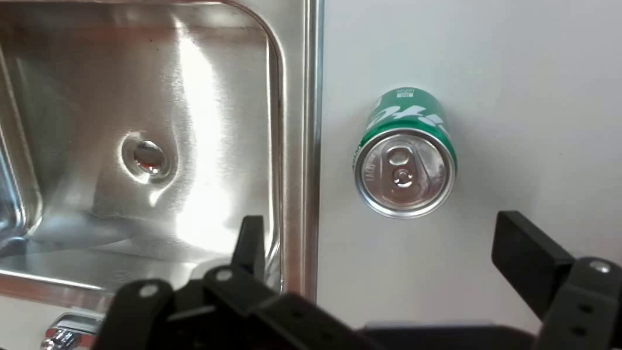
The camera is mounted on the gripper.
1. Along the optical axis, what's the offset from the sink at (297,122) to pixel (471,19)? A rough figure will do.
Just about -5 cm.
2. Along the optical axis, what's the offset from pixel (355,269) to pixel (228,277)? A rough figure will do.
Just about -28 cm.
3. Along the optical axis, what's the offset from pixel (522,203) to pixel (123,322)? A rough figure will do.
Just about -24 cm.
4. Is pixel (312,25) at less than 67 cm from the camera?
yes
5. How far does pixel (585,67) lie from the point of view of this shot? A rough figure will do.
That's 29 cm.
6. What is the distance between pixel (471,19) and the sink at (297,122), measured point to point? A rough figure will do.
It's about 14 cm.
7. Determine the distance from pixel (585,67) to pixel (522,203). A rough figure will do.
roughly 11 cm
